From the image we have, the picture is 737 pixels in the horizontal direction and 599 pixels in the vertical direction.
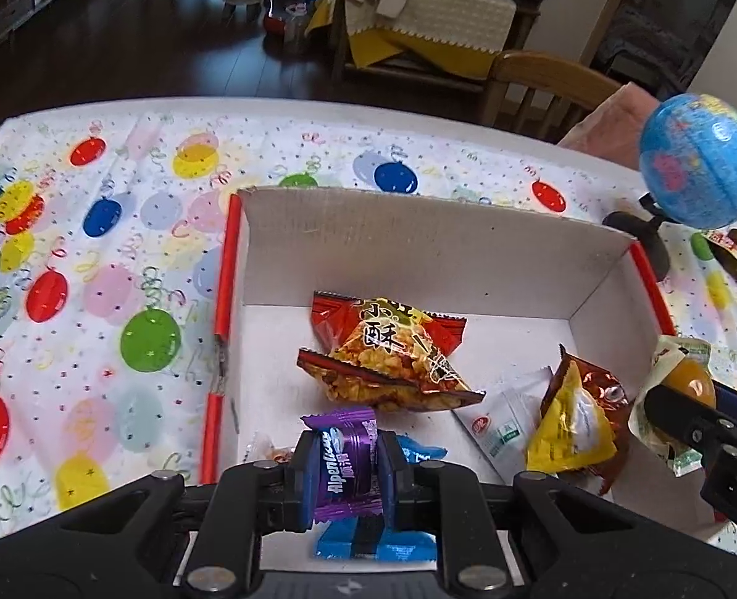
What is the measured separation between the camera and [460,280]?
31.8 centimetres

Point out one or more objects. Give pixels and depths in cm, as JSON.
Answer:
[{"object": "blue packet", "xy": [378, 544], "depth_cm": 22.3}, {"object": "purple Alpenliebe candy", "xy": [344, 464], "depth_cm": 13.7}, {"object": "balloon-print tablecloth", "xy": [44, 304], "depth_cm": 28.4}, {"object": "egg", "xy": [689, 384], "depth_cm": 16.5}, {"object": "red-orange snack bag", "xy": [390, 353], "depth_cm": 24.4}, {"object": "wooden chair", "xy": [544, 87], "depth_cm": 73.6}]

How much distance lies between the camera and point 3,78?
1659 mm

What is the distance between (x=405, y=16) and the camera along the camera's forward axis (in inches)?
61.40

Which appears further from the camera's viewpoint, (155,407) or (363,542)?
(155,407)

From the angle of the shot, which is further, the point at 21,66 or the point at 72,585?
the point at 21,66

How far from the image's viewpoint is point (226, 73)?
1864 millimetres

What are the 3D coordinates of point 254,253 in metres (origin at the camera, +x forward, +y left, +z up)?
(0.278, 0.070, 0.029)

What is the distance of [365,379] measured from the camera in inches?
9.54

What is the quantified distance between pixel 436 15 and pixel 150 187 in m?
1.626

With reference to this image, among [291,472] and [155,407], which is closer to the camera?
[291,472]

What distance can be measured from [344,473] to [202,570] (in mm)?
81

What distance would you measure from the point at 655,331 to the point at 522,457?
124 mm

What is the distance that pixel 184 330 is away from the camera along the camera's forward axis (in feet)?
0.975

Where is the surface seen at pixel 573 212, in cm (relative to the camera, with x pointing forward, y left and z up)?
(46.2, -22.3, 9.6)

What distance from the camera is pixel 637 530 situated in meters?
0.063

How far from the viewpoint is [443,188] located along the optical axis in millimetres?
436

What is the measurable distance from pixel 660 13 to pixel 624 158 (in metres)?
4.084
